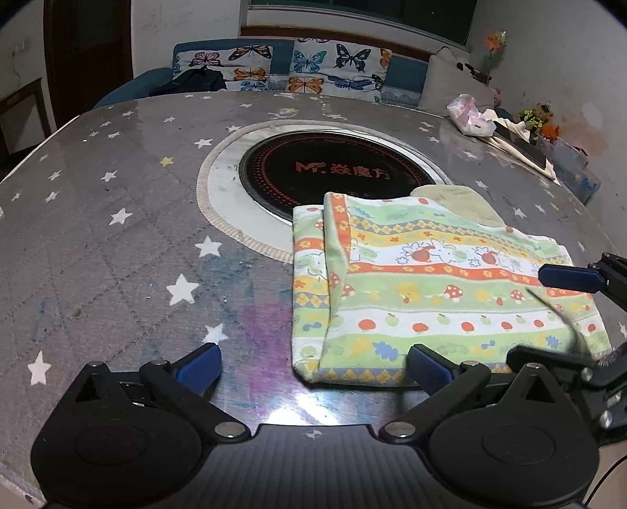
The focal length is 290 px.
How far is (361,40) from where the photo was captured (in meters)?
1.627

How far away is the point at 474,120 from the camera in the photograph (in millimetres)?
482

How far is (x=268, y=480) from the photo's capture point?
0.145ft

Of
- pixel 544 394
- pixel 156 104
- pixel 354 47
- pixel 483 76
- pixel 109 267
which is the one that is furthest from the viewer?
pixel 483 76

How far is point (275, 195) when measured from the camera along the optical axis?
0.899ft

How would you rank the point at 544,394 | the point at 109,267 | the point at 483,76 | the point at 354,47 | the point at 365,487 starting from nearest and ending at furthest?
the point at 365,487
the point at 544,394
the point at 109,267
the point at 354,47
the point at 483,76

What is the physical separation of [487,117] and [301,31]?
176.5 cm

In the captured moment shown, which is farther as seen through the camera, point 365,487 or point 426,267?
point 426,267

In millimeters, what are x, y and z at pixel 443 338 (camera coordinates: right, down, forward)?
(78, 38, 163)

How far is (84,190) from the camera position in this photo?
0.250 m

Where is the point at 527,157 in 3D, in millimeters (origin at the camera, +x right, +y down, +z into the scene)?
(485, -270, 495)

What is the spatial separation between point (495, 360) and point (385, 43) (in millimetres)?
2392

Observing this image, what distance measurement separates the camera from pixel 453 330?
167 mm

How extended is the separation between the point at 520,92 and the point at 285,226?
8.011 ft

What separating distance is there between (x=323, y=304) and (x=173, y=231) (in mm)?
141

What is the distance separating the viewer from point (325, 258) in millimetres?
207

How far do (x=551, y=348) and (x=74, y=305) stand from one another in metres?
0.356

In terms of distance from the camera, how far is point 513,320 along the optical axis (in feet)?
0.568

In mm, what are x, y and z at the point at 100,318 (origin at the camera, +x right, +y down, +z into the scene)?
(-149, 30, 160)

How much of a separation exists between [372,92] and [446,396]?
1905mm

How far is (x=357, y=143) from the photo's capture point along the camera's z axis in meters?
0.385

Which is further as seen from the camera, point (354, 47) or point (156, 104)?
point (354, 47)

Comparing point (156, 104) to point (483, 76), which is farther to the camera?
point (483, 76)
